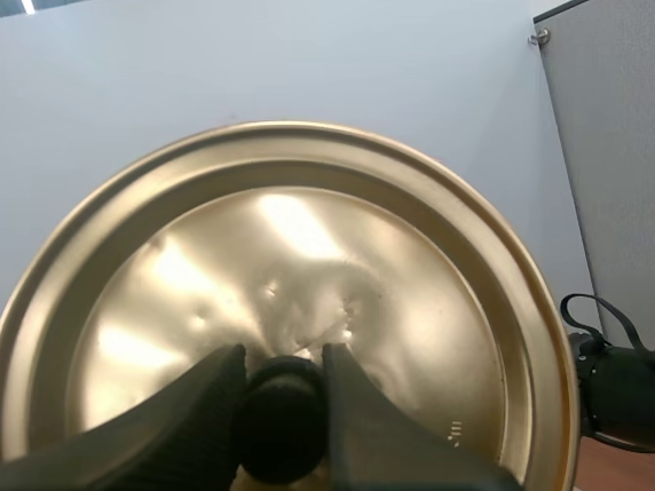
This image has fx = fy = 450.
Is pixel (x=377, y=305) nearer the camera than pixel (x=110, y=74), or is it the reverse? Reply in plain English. Pretty sure it's pixel (x=377, y=305).
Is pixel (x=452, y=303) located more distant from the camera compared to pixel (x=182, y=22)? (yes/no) no
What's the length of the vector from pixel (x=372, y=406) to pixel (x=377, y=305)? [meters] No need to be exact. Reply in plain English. 0.06 metres or so.
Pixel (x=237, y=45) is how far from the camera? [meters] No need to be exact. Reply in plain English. Approximately 0.46 metres.
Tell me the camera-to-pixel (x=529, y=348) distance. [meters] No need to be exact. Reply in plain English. The camera is 0.13 metres from pixel (x=529, y=348).
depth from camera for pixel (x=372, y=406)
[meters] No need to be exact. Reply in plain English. Estimated at 0.08 metres.
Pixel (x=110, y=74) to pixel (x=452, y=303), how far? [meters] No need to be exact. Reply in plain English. Around 0.41 metres.
